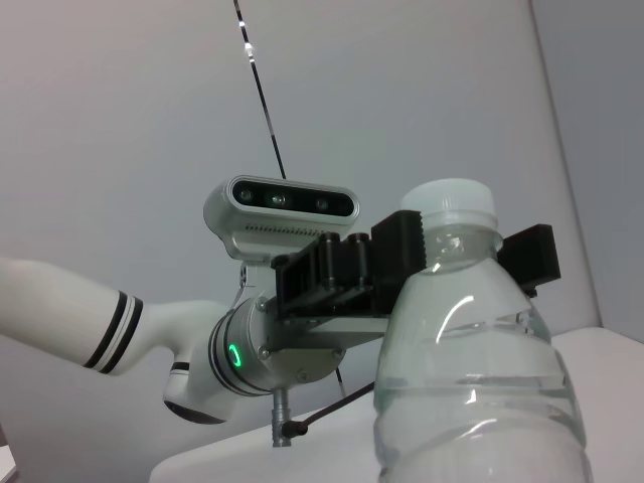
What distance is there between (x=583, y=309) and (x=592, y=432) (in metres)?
0.272

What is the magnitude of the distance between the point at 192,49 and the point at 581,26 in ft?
1.435

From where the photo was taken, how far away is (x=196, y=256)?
75.7 cm

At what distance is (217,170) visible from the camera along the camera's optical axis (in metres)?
0.748

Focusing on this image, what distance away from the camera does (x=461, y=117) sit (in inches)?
30.18

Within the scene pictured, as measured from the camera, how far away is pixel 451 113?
0.765 meters

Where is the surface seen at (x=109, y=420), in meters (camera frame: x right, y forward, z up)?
(-0.270, 0.757, -0.218)

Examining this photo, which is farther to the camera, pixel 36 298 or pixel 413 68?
pixel 413 68

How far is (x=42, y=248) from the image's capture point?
0.732 meters

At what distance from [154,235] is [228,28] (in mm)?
265

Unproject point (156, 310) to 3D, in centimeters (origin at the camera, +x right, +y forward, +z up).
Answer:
(-12.5, 44.5, -4.9)

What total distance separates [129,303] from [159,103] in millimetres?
362

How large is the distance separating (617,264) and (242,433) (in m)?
0.505

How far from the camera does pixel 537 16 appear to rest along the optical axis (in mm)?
737

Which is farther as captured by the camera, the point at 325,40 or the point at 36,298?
the point at 325,40

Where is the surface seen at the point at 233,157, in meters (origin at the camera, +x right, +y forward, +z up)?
(-0.116, 0.748, 0.106)

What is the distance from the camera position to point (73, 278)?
0.438 m

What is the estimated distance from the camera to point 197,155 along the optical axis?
2.438 feet

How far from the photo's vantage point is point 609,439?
55.0 cm

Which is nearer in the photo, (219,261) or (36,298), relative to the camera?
(36,298)

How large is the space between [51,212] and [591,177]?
2.101 feet
